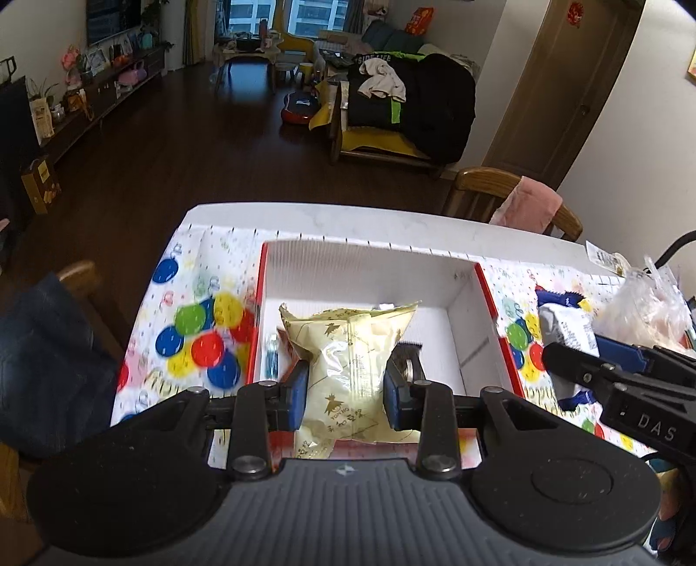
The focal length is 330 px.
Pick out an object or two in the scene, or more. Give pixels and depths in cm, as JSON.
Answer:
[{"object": "pale yellow snack packet", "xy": [348, 362], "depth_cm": 13.4}, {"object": "red cardboard box", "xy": [461, 331], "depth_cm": 43.8}]

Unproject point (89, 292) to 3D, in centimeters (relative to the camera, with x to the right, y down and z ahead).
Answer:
(-43.0, 0.4, 42.5)

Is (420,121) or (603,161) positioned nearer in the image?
(603,161)

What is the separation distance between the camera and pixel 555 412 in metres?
0.40

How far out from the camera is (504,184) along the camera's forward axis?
0.82 metres

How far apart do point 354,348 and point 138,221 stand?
174.8cm

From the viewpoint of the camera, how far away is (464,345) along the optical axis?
1.395 feet

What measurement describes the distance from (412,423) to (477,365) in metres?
0.32

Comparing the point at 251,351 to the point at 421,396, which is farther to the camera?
the point at 251,351

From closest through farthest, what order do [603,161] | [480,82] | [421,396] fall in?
[421,396] < [603,161] < [480,82]

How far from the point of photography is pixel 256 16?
3142mm

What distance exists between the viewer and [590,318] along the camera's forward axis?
1.787 feet

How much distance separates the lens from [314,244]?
379mm

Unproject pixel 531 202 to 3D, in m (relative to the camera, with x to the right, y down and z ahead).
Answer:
(0.547, -0.256, 0.818)

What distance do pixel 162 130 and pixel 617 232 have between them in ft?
9.56

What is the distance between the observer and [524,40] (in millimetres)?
1360

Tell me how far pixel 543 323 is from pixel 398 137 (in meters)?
1.95

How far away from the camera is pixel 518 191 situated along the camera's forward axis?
81.9 cm
